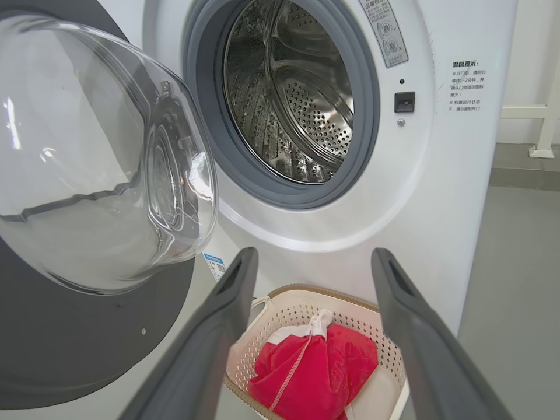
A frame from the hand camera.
- What's the distance from my viewpoint to the point at x=287, y=157 in centimeters?
= 64.7
- What's the distance from my viewpoint to the point at x=331, y=141 in centimeters?
= 70.3
- What's the distance from my viewpoint to the point at x=270, y=325 in centimeters?
= 53.6
- What's the distance from my viewpoint to the point at x=353, y=215 in centimeters?
= 42.8
- What's the distance from my viewpoint to the point at x=524, y=121 in centimeters?
= 87.6
- What's the distance from my viewpoint to the point at x=261, y=330 in centimeters?
= 52.2
